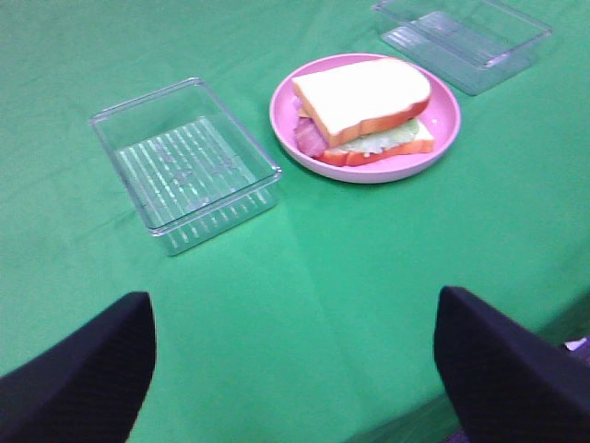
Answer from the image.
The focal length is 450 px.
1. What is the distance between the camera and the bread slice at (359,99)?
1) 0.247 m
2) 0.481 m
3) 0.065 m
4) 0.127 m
2)
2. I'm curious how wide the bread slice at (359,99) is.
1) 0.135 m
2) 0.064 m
1)
